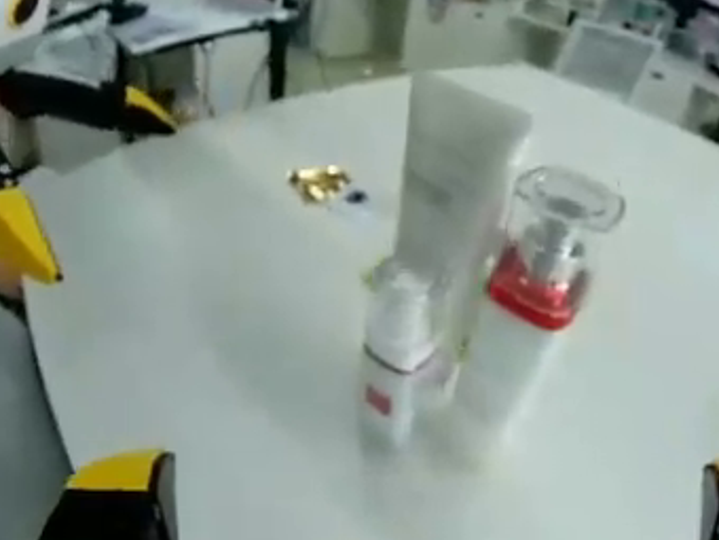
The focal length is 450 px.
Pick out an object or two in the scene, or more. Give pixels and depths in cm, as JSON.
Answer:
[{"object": "small pump bottle", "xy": [398, 354], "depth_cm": 18.3}, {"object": "red-collared bottle", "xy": [531, 301], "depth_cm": 15.6}]

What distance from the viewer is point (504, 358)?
0.18 meters

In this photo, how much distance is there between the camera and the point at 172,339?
0.981ft

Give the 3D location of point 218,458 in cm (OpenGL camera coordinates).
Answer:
(-8.4, -10.7, -23.4)

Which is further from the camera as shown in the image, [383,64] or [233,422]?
[383,64]

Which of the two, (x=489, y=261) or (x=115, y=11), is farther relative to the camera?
(x=115, y=11)

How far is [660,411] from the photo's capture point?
0.25 metres

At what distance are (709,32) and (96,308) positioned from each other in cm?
417.3

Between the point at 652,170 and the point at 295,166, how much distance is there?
0.54 meters

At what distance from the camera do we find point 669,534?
0.601ft

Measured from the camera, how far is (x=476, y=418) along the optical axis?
206 millimetres

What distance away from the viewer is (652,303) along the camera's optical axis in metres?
0.34

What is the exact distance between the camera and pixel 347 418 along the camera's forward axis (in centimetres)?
26.0

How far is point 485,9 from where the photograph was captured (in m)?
2.33

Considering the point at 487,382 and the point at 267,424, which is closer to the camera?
the point at 487,382

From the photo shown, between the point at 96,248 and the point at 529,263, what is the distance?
38.2cm

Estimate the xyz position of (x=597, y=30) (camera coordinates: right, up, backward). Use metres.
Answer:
(0.895, 0.950, -1.393)

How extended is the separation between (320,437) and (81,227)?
335mm
